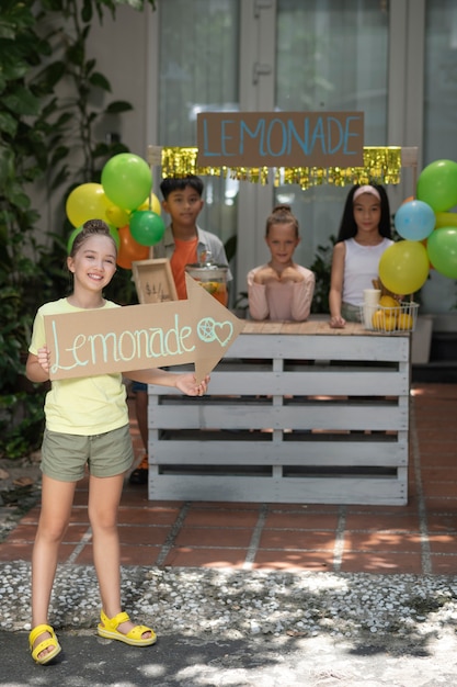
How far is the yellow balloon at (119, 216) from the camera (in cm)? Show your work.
Edges: (106, 211), (128, 223)
True size ≈ 12.4 cm
Apparent size = √((128 − 106)² + (223 − 211)²) = 25 px
Focal length ≈ 1190 px
Depth = focal length × true size ÷ apparent size = 1190 × 12.4 ÷ 25 = 590.2 cm
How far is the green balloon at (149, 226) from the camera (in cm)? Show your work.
Edges: (148, 210), (149, 247)
True size ≈ 17.3 cm
Apparent size = √((149 − 148)² + (247 − 210)²) = 37 px
Depth = focal length × true size ÷ apparent size = 1190 × 17.3 ÷ 37 = 556.4 cm
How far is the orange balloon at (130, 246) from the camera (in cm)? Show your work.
Edges: (128, 225), (128, 269)
True size ≈ 21.3 cm
Apparent size = 269 − 225 = 44 px
Depth = focal length × true size ÷ apparent size = 1190 × 21.3 ÷ 44 = 576.1 cm
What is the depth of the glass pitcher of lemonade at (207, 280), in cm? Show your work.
Edges: (186, 266), (227, 303)
True size ≈ 25.5 cm
Apparent size = √((227 − 186)² + (303 − 266)²) = 55 px
Depth = focal length × true size ÷ apparent size = 1190 × 25.5 ÷ 55 = 551.7 cm
